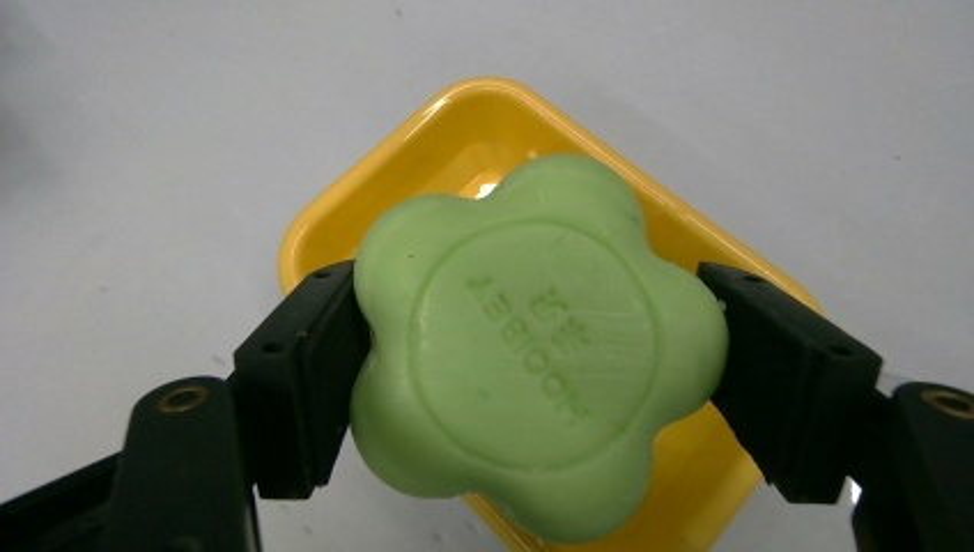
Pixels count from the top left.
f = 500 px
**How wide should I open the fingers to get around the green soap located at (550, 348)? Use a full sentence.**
To grasp the green soap located at (550, 348), the gripper must open about 5.6 cm.

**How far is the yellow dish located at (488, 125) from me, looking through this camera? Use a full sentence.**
The yellow dish located at (488, 125) lies at roughly 15.9 cm from the camera.

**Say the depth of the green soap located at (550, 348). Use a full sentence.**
The green soap located at (550, 348) has a depth from the camera of 6.9 cm.

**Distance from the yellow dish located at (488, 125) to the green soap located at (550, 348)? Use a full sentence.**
The straight-line distance between the green soap located at (550, 348) and the yellow dish located at (488, 125) is 10.8 cm.

